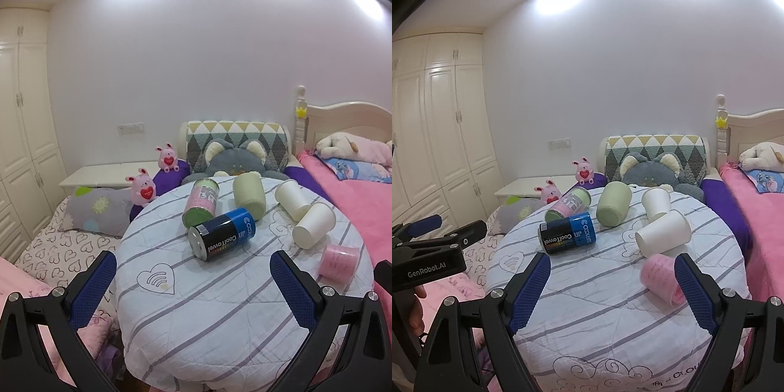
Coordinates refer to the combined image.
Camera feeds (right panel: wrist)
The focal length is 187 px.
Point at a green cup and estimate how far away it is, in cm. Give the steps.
Location: (614, 203)
Opposite edges: (598, 200), (628, 208)
Span in pixels = √((628 - 598)² + (208 - 200)²) = 31 px
Actual span ≈ 7.2 cm
Distance = focal length · actual span / span in pixels = 187 · 7.2 / 31 = 43.4 cm
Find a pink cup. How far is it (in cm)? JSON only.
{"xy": [662, 279], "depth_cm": 22.1}
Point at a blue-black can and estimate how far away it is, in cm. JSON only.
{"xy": [568, 237], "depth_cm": 34.4}
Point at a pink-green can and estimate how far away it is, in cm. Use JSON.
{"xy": [568, 205], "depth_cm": 42.4}
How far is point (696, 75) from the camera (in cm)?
89.7
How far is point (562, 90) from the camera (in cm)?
122.7
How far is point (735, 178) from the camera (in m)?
0.924
